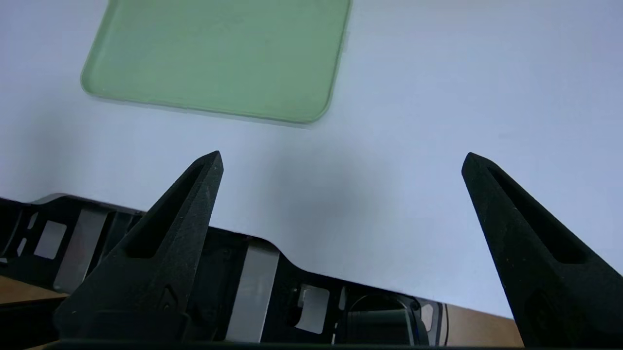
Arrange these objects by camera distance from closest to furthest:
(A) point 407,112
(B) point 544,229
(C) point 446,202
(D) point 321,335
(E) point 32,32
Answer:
(B) point 544,229 < (C) point 446,202 < (A) point 407,112 < (D) point 321,335 < (E) point 32,32

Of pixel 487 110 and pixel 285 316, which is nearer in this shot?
pixel 487 110

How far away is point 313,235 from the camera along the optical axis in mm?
360

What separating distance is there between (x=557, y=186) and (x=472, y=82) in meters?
0.145

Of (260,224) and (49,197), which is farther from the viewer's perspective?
(49,197)

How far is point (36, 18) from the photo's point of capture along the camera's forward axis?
518 millimetres

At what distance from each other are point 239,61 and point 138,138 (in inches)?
6.83

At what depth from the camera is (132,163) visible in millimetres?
425

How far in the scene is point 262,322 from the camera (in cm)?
43.8

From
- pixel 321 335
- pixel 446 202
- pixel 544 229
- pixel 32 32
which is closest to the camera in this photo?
pixel 544 229

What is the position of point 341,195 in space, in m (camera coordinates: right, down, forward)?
(0.031, 0.021, 0.365)

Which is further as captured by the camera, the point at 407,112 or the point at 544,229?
the point at 407,112

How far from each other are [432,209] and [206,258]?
328 mm

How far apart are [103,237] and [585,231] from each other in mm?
661

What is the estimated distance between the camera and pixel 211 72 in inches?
17.00

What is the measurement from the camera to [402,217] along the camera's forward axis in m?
0.347

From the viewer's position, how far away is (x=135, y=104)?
44.5cm

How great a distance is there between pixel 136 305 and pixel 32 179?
1.753 feet

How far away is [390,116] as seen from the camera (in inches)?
14.79

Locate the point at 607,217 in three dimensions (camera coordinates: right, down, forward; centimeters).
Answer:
(29.3, 4.0, 31.2)

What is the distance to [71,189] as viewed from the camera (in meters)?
0.433

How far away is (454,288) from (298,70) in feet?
1.027

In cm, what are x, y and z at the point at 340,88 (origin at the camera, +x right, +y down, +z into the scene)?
(3.3, -11.1, 39.5)
